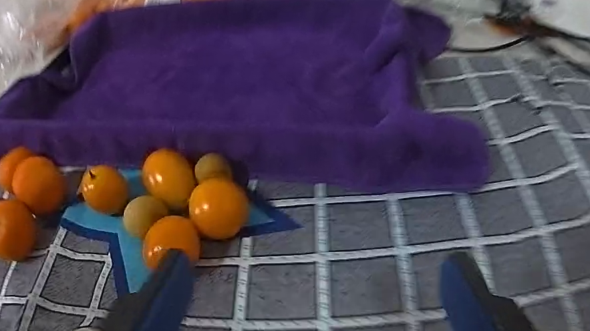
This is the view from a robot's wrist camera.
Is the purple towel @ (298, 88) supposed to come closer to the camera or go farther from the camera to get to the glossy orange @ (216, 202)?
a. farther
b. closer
b. closer

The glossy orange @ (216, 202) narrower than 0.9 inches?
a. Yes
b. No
b. No

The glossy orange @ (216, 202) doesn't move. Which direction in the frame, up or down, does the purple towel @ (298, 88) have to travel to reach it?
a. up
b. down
b. down

